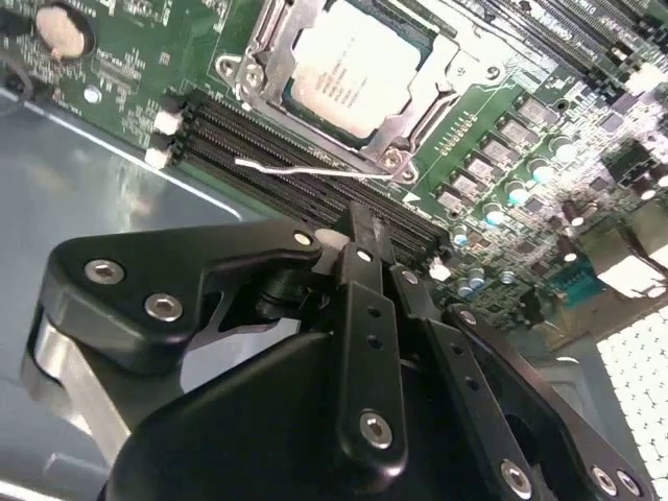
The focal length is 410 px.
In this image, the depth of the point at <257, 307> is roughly 10.7 centimetres.
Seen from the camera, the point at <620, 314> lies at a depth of 19.5 centimetres.
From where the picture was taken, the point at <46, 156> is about 18.3 centimetres away.
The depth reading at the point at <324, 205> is 21.5 centimetres.
